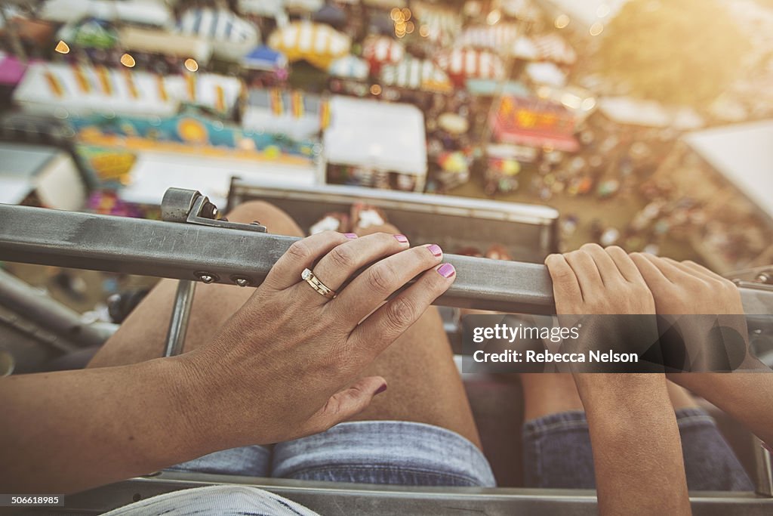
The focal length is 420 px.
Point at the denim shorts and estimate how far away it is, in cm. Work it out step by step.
Position in the image: (361, 455)
Endpoints: (171, 468), (482, 455)
Apparent span = sqrt((482 - 171)^2 + (468 - 455)^2) = 311 px
True span: about 33.5 cm
Depth = focal length * true span / apparent span = 420 * 33.5 / 311 = 45.2 cm
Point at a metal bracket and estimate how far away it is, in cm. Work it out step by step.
Position in the image: (198, 211)
Endpoints: (161, 199), (265, 231)
Apparent span = sqrt((265 - 161)^2 + (231 - 199)^2) = 109 px
True span: about 9.1 cm
Depth = focal length * true span / apparent span = 420 * 9.1 / 109 = 35.1 cm
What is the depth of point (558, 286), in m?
0.37
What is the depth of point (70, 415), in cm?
29.3
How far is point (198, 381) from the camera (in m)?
0.33
